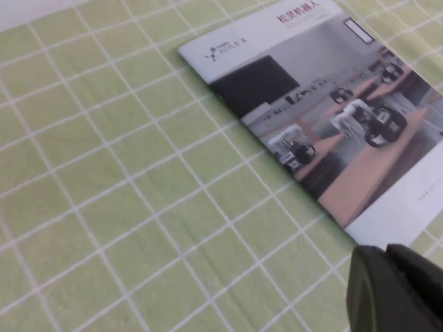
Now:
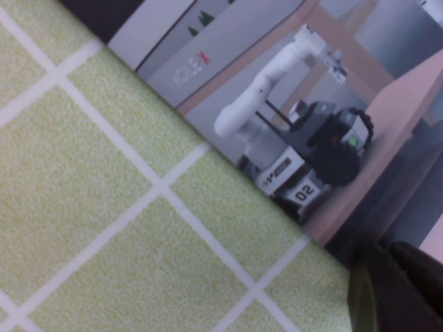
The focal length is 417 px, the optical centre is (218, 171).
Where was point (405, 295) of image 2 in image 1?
on the gripper
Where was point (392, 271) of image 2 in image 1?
on the gripper
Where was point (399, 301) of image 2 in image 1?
on the gripper
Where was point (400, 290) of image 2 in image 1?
on the gripper
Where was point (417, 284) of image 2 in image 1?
on the gripper
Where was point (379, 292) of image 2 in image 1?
on the gripper
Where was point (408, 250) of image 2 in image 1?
on the gripper
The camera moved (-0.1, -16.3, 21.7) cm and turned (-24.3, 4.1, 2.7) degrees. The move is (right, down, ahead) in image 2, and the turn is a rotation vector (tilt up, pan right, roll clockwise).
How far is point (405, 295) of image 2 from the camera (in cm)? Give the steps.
In image 1: it moves with the camera, so can't triangulate
Estimated depth ≈ 8.4 cm
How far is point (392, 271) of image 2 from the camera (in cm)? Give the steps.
In image 1: it moves with the camera, so can't triangulate
Estimated depth ≈ 9.3 cm
